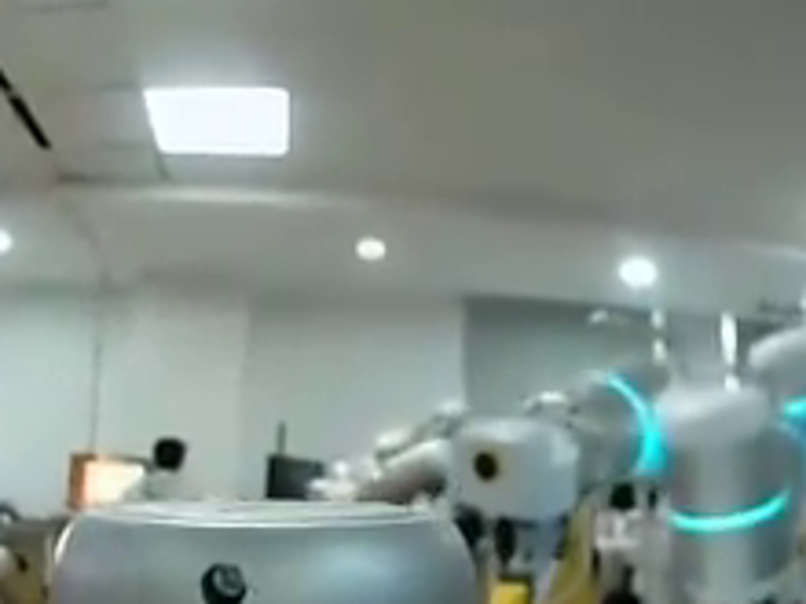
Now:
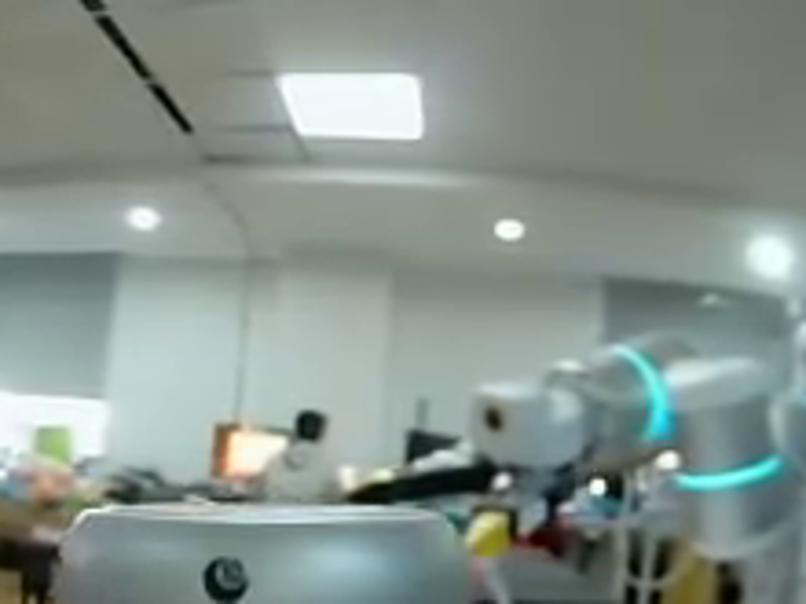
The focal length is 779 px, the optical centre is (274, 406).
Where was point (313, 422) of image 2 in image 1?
[172, 450]
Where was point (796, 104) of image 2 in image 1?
[676, 120]
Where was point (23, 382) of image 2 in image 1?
out of view
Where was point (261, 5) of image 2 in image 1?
[133, 12]
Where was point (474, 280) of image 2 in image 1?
[333, 300]
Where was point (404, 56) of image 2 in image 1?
[277, 70]
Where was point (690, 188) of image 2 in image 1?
[559, 205]
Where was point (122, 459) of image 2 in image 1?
out of view
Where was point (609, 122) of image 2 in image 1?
[482, 139]
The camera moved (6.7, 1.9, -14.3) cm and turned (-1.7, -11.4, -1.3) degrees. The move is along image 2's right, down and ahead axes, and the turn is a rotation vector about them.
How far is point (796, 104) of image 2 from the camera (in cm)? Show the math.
Same point in image 1: (676, 120)
Lens distortion: too large to triangulate
Estimated depth ≈ 259.6 cm
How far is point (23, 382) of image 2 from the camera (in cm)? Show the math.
Same point in image 1: out of view, so can't triangulate
Estimated depth ≈ 529.4 cm
